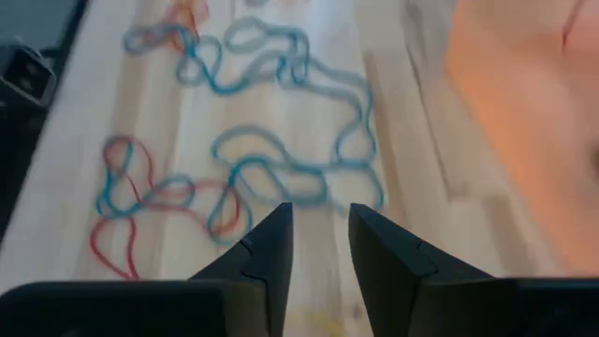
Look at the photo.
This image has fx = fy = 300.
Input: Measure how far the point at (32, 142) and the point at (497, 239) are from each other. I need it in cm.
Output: ~41.1 centimetres
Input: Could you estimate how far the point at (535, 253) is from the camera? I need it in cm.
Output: ~20.8 centimetres
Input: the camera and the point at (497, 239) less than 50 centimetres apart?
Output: Yes
